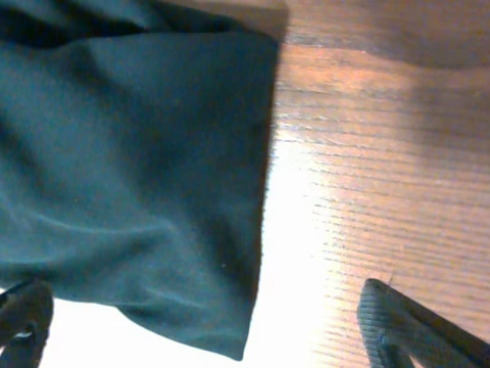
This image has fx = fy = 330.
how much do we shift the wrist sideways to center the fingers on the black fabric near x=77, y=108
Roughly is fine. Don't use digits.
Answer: left fifty millimetres
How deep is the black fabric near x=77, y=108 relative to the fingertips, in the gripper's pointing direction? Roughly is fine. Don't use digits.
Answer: fifty-five millimetres
